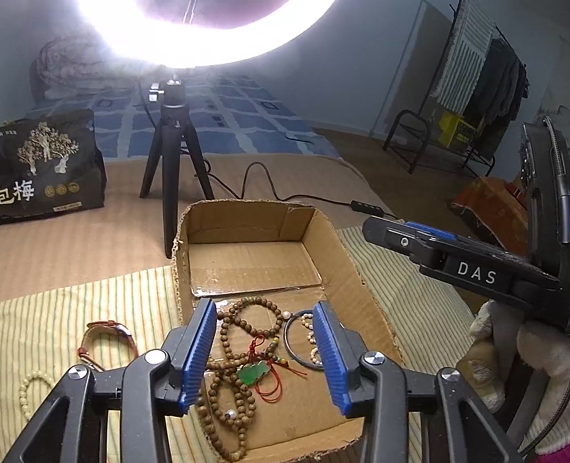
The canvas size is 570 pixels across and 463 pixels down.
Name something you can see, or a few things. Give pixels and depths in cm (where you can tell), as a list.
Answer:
- black tripod (175, 155): 26.5 cm
- clothes rack (475, 77)
- dark bangle (292, 342)
- dark snack bag (34, 168)
- cream bead bracelet (28, 392)
- shallow cardboard box (349, 269): 27.7 cm

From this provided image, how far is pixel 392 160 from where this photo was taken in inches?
68.58

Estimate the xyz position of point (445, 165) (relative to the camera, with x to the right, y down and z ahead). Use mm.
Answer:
(1505, -611, 2118)

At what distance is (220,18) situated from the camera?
18.1 centimetres

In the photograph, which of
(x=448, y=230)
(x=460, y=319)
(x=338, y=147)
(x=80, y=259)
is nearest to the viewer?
(x=80, y=259)

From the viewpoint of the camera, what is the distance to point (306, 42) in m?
1.307

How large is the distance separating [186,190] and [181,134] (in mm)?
146

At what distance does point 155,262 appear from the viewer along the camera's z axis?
0.284 meters

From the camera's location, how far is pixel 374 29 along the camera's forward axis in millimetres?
1343

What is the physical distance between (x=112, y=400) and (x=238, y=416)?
0.526 feet

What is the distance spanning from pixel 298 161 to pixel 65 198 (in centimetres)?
44.7

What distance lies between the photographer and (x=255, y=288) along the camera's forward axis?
0.284 m

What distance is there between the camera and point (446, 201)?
1548 millimetres

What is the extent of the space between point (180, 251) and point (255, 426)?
0.572 ft

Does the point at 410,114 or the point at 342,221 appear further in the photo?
the point at 410,114

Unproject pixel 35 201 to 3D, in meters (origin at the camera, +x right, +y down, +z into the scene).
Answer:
(-0.337, -0.044, 0.244)

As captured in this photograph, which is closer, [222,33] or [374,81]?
[222,33]

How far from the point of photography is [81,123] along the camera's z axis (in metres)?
0.238
